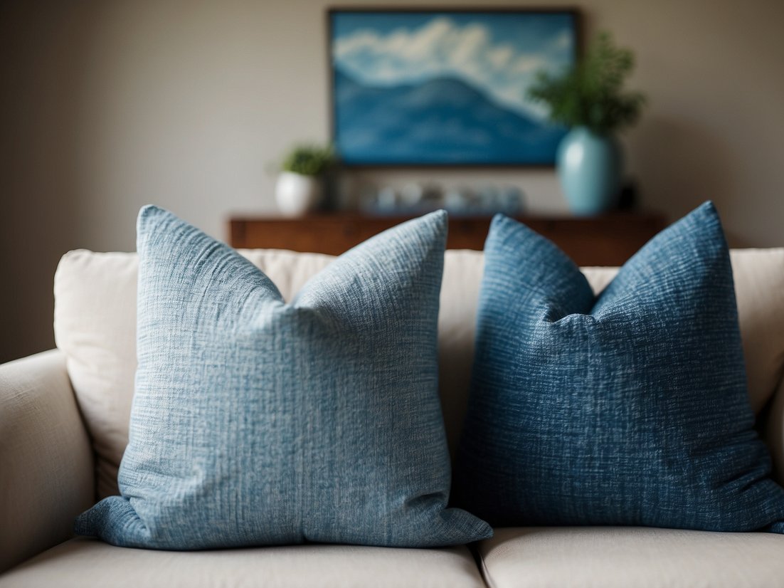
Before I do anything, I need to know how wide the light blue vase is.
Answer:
0.2 m
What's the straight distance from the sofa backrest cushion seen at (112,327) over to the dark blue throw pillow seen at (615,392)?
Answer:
0.8 m
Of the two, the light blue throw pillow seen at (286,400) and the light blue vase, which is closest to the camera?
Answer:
the light blue throw pillow
